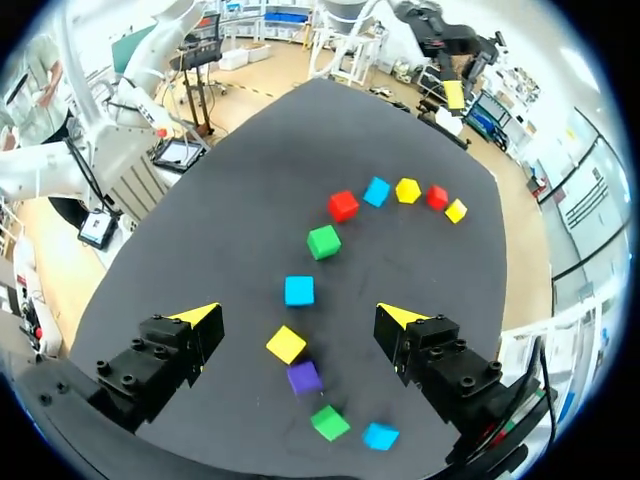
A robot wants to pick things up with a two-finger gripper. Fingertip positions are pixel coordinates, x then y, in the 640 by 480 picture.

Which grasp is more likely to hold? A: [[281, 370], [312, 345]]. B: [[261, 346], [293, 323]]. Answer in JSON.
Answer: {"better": "B", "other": "blocked"}

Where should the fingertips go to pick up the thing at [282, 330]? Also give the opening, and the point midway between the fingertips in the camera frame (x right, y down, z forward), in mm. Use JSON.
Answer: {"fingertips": [[269, 356], [302, 331]], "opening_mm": 48, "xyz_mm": [-23, 127, 216]}

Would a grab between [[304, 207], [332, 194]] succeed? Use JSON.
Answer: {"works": false, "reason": "slips"}

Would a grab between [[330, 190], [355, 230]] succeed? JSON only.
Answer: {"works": true}

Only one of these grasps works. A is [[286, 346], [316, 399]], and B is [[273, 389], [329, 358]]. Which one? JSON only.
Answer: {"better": "B", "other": "blocked"}

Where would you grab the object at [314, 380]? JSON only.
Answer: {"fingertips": [[280, 381], [322, 366]]}

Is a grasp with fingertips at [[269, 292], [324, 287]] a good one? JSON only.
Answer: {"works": true}

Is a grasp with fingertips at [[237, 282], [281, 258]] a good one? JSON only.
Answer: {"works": false, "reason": "misses"}

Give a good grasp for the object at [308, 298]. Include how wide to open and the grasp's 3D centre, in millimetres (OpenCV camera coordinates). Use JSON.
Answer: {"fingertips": [[276, 292], [318, 293]], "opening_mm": 51, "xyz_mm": [-10, 72, 245]}

